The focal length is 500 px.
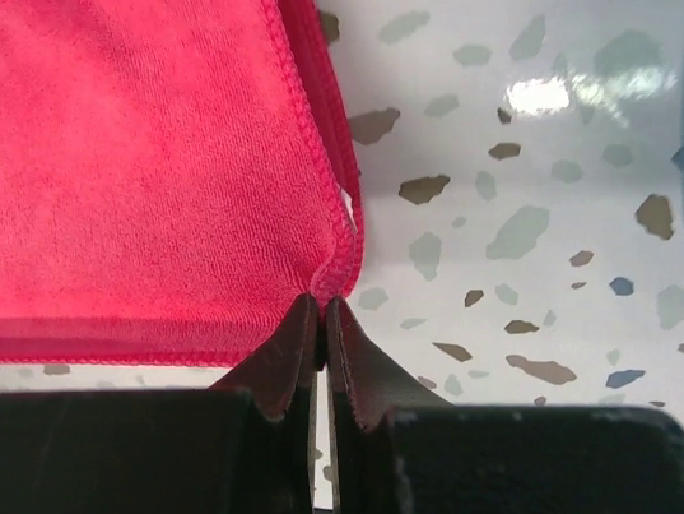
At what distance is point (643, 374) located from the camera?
0.218m

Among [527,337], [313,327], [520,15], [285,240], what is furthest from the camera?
[527,337]

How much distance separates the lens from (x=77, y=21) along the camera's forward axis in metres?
0.171

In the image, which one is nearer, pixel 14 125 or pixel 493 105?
pixel 493 105

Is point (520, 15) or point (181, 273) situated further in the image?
point (181, 273)

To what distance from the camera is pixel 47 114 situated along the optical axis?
0.190 m

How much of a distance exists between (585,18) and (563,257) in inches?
3.35

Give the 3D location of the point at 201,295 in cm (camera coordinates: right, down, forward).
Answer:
(-5.8, 1.6, 20.4)

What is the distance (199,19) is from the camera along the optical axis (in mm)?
164

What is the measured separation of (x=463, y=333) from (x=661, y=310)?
0.077 metres

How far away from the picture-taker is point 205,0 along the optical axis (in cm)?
16.1

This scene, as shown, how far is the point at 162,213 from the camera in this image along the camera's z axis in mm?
195

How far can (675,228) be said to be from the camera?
0.181 metres

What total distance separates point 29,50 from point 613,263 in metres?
0.234

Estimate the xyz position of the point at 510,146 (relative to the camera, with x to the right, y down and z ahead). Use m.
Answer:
(0.058, -0.038, 0.174)

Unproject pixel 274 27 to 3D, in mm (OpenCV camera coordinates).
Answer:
(-21, -72, 155)

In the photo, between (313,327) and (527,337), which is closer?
(313,327)

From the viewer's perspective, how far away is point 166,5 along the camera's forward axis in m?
0.163

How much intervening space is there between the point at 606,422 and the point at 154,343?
8.25 inches

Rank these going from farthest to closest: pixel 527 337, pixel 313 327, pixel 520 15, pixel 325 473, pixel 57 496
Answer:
1. pixel 325 473
2. pixel 527 337
3. pixel 520 15
4. pixel 313 327
5. pixel 57 496

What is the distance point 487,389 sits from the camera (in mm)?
239

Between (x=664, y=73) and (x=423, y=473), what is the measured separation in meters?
0.170

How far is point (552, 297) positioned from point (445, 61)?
0.104 m
